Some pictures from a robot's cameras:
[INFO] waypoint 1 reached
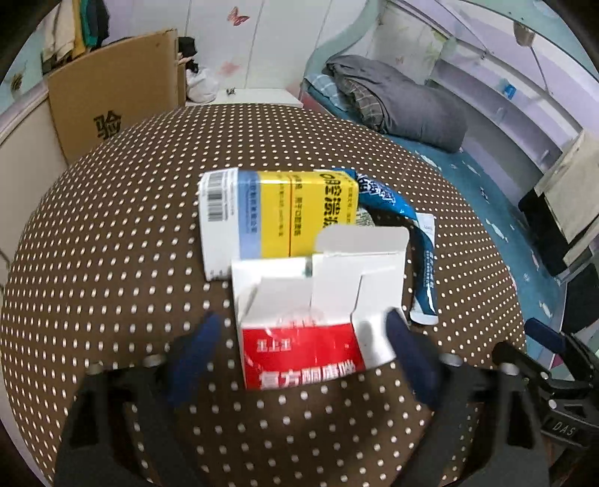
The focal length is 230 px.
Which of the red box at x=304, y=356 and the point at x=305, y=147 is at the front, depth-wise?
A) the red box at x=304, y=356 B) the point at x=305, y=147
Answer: A) the red box at x=304, y=356
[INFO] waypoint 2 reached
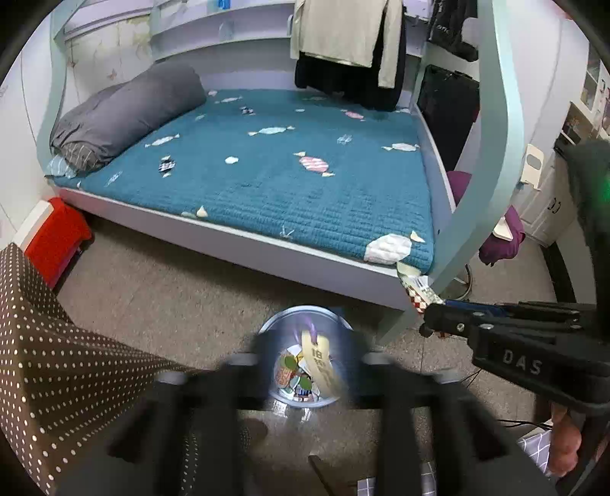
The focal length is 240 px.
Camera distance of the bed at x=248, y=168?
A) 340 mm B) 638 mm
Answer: B) 638 mm
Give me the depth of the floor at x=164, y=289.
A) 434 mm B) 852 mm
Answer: B) 852 mm
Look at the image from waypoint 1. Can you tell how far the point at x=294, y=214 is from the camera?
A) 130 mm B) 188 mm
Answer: A) 130 mm
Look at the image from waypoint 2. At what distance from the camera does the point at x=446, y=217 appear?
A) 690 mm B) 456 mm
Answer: B) 456 mm
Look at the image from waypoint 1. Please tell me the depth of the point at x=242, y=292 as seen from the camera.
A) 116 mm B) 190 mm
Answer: A) 116 mm
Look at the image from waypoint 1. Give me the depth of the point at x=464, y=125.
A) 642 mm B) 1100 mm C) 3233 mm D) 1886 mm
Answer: B) 1100 mm
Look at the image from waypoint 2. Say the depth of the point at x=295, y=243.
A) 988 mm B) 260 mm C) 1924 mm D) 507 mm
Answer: D) 507 mm
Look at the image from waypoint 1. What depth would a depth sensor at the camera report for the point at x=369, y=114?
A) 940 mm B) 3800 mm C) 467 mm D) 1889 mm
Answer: A) 940 mm
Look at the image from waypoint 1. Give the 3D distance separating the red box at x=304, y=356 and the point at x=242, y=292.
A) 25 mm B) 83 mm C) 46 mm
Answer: C) 46 mm
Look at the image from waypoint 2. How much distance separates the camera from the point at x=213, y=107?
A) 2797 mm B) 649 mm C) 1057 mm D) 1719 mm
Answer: C) 1057 mm
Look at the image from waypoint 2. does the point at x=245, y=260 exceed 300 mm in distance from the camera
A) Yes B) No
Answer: A) Yes
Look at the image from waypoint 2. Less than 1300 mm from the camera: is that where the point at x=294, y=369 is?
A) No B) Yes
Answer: B) Yes
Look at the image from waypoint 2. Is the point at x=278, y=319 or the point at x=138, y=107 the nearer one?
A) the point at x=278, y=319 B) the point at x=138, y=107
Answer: A) the point at x=278, y=319
